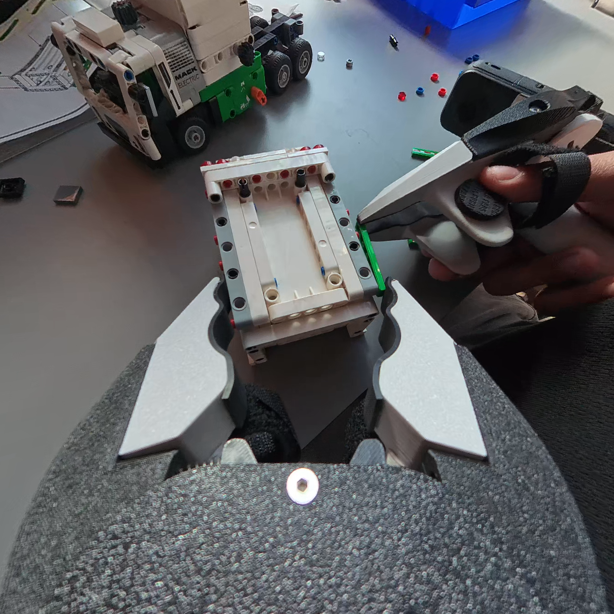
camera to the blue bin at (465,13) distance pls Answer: 31.7cm
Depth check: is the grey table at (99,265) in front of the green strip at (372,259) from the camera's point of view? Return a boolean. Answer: False
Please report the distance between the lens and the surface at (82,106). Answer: 23.6cm
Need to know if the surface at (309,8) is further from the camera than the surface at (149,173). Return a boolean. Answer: True
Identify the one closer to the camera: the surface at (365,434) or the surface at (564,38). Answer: The surface at (365,434)
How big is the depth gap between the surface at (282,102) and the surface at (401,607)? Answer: 22.5cm
